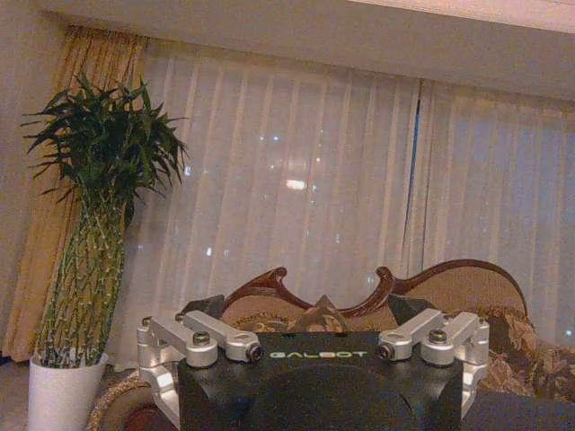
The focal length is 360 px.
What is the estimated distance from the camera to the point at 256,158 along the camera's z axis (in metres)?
2.604

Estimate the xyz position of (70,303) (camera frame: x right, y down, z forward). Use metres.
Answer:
(-1.062, 0.405, 1.713)

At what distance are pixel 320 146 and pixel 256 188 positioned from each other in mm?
561

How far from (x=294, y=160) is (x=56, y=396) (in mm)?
1944

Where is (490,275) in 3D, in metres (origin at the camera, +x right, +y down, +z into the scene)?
(1.113, 0.305, 1.942)

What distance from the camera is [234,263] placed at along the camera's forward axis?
2551 mm

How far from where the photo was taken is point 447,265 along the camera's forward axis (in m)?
1.957

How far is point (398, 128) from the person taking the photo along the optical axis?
8.717 feet

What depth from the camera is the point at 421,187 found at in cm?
265.7

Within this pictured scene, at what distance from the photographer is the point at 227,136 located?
8.573ft

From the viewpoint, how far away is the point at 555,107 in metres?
2.743

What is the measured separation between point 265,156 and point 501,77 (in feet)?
5.479

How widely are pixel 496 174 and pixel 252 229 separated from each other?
74.56 inches

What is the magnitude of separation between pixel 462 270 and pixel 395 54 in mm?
1381

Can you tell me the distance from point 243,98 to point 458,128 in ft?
5.443

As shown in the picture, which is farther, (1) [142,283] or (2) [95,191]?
(1) [142,283]

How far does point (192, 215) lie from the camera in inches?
100.96

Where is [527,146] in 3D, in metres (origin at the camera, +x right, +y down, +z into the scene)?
(1.844, -0.565, 2.705)

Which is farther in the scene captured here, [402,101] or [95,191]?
[402,101]

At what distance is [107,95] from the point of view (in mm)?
1777

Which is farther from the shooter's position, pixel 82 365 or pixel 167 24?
pixel 167 24
